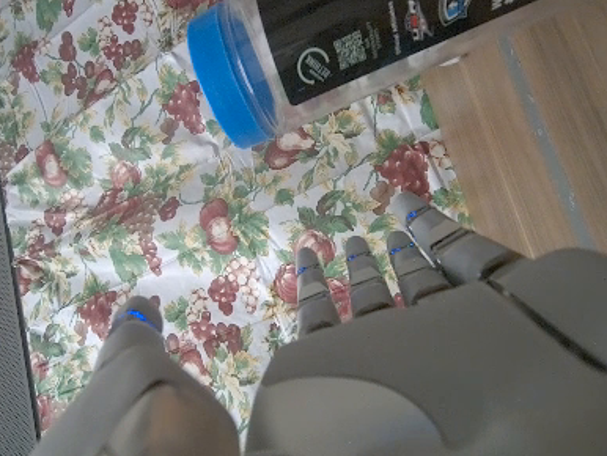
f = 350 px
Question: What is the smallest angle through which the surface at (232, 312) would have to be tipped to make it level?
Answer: 86 deg

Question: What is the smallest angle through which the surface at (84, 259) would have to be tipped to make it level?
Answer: 85 deg

